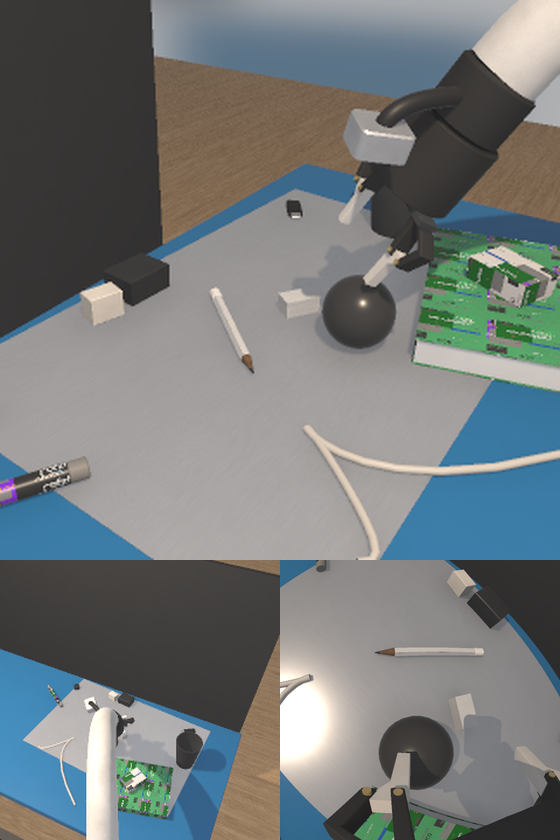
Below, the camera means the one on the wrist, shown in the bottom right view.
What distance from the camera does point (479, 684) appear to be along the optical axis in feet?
0.755

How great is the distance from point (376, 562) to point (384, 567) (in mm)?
18

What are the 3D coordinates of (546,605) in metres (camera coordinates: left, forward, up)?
(-0.399, 0.439, 0.294)

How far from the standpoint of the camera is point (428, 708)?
0.206m

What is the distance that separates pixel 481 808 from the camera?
0.207 metres

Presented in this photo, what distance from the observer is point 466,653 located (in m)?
0.222

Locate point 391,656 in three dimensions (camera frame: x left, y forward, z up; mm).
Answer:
(32, 204, 49)

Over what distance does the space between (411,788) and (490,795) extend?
0.137 m

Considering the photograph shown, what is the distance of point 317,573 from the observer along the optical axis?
193mm

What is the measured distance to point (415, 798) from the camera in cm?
18.7

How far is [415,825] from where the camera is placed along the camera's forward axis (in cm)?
15.7

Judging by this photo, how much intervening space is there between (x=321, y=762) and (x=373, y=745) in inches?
2.32

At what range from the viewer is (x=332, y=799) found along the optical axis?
6.40 inches

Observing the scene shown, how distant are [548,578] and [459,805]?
59.9cm

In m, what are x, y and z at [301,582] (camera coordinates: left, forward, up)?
(0.161, 0.185, 0.163)

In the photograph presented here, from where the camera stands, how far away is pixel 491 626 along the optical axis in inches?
9.66

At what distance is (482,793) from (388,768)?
144mm
